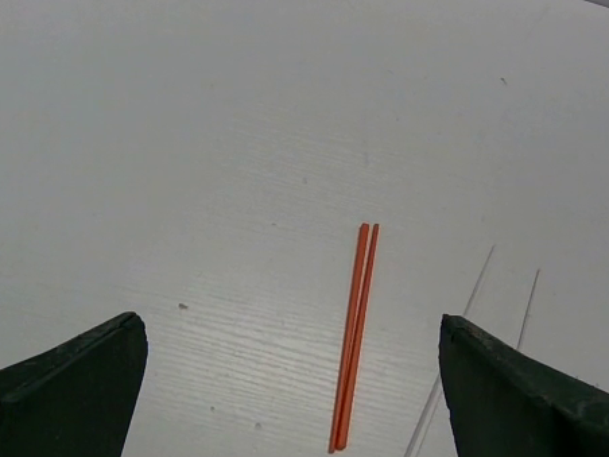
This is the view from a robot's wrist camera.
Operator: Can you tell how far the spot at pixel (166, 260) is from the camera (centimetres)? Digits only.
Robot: 41.4
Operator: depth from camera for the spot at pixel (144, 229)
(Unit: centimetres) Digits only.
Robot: 42.3
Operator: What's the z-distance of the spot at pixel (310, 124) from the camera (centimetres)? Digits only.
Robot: 49.6
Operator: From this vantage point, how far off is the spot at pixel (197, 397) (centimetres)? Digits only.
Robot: 37.1
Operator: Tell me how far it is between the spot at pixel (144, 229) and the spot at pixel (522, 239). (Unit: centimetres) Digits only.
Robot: 32.9
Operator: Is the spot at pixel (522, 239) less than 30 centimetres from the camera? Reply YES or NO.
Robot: NO
